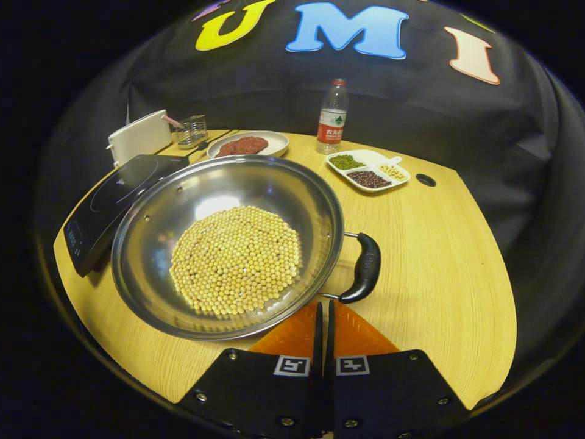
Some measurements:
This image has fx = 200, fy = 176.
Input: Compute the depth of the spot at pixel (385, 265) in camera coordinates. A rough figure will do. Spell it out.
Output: twenty-two centimetres
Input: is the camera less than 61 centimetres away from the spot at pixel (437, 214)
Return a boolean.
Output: true
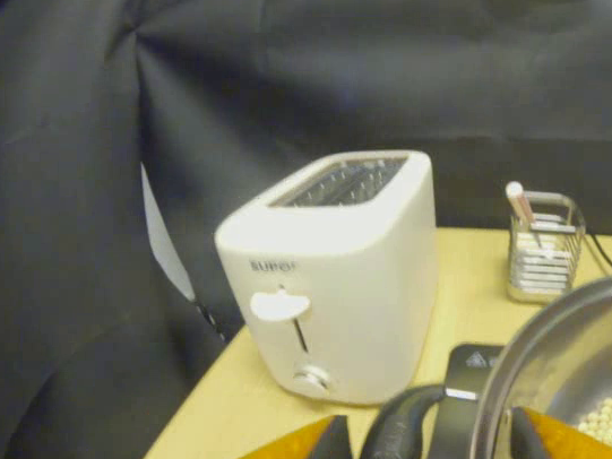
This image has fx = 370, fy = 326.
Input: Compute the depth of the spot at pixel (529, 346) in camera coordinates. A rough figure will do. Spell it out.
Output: fifteen centimetres
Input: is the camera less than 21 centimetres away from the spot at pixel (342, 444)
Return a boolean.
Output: true
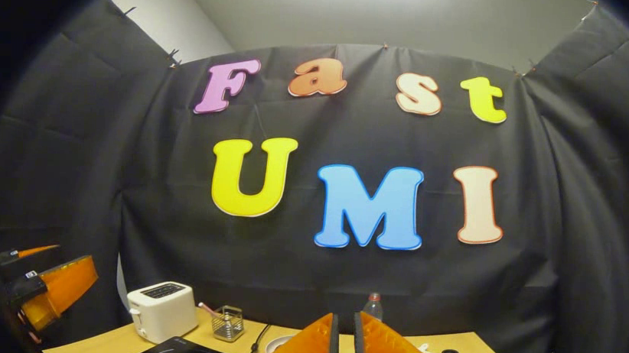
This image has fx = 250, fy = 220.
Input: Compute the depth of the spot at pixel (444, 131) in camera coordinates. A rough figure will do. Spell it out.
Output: eighty centimetres
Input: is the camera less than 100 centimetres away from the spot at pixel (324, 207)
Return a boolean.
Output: true
